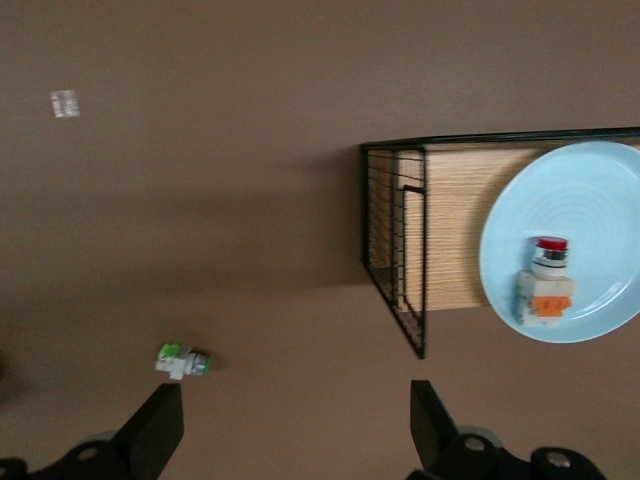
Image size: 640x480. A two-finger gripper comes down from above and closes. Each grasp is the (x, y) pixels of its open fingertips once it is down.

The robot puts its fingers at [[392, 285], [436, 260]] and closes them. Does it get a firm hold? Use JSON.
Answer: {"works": true}

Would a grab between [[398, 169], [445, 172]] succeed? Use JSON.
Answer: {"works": false, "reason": "off_balance"}

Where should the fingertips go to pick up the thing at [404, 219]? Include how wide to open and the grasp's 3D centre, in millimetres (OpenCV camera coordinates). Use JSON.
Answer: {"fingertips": [[388, 262], [441, 257]], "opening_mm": 46, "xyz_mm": [77, 13, 325]}

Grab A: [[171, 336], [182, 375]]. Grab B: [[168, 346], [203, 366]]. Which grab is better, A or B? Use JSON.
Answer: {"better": "A", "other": "too_narrow"}

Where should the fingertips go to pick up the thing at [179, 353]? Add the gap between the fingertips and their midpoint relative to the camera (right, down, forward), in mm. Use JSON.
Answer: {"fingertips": [[157, 343], [214, 369]], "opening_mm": 84, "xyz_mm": [-186, 153, 527]}

